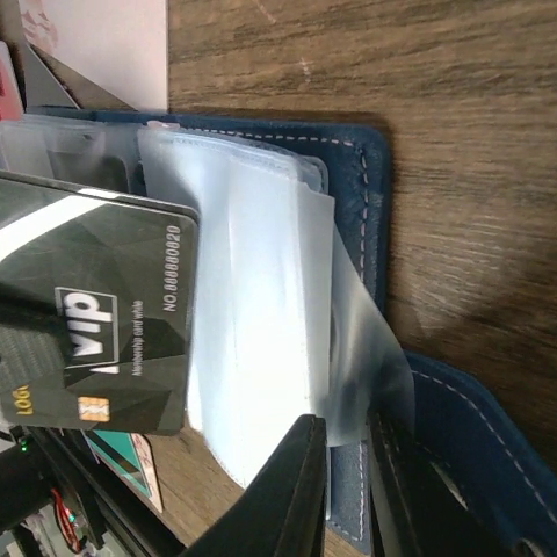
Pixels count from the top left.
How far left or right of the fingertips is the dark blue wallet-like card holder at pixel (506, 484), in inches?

right 1.0

